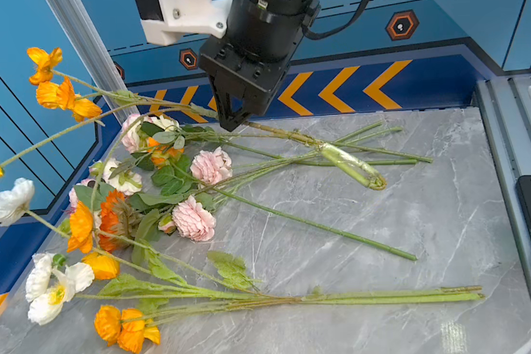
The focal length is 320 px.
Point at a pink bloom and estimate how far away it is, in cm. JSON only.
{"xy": [195, 222], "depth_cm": 47.0}
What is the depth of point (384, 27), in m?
0.528
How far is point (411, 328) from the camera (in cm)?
34.7
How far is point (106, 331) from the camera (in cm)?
40.6
